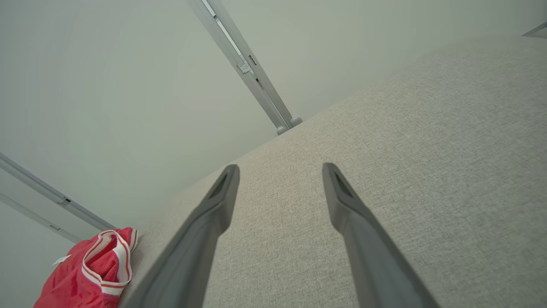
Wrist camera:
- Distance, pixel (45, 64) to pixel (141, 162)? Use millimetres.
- Estimated: 413 millimetres.
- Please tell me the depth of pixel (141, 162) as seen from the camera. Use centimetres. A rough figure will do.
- Estimated at 81 centimetres.
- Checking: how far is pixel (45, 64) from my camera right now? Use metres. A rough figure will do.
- I'd estimate 0.59 metres.
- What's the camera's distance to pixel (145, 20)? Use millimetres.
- Approximately 565 millimetres.
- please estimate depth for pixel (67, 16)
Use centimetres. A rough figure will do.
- I'd estimate 54 centimetres.
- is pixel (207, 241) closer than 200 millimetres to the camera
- yes
